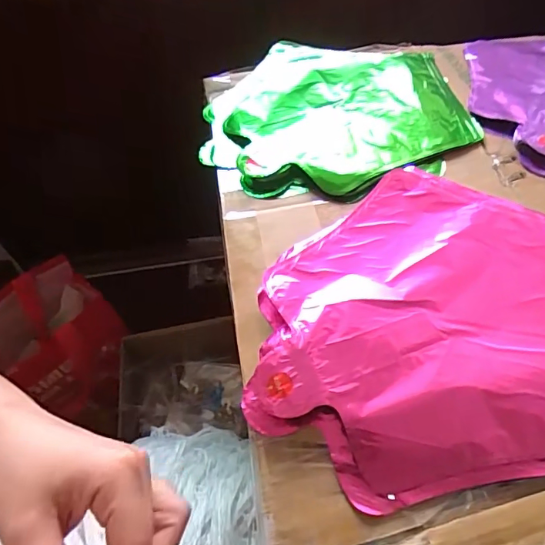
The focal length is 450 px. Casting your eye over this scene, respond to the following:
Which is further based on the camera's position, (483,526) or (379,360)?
(379,360)

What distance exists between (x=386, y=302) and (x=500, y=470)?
0.12 m

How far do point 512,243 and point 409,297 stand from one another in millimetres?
99

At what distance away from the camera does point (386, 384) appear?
0.27 metres

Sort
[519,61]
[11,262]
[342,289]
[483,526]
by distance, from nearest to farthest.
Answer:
1. [483,526]
2. [342,289]
3. [519,61]
4. [11,262]

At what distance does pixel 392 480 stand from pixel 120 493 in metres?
0.14

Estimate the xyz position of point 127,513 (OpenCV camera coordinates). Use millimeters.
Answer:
(-66, 114, 236)

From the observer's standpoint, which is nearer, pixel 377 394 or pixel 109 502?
pixel 109 502

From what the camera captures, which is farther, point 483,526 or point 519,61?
point 519,61

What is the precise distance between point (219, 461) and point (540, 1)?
109.4cm

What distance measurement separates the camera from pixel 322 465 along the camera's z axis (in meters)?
0.26

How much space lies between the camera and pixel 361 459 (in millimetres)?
257

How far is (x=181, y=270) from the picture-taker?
4.440 feet

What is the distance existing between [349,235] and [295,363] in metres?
0.12

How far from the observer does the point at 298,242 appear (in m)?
0.35

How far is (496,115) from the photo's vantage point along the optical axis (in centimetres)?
41.8

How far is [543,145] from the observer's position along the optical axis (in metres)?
0.39

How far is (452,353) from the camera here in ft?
0.91

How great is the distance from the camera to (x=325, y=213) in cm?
37.0

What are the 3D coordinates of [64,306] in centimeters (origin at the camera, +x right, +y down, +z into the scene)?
(-36.9, 5.8, 88.8)

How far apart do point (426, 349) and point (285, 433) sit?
0.332 feet

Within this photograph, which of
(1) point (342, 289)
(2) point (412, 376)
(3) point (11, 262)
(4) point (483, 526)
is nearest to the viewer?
(4) point (483, 526)

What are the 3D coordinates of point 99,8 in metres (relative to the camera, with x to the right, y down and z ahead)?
(-0.291, -0.459, 0.794)
